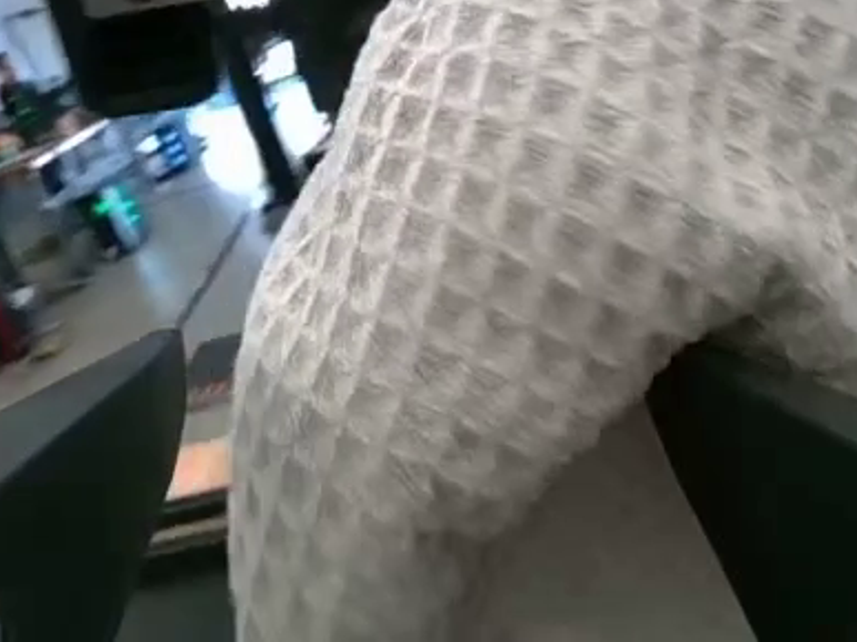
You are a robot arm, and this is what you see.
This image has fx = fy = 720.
The end effector points straight at the towel at (574, 224) after shifting 1.5cm right and 3.0cm up.
The camera's distance to the towel at (574, 224) comes out to 8.1cm.
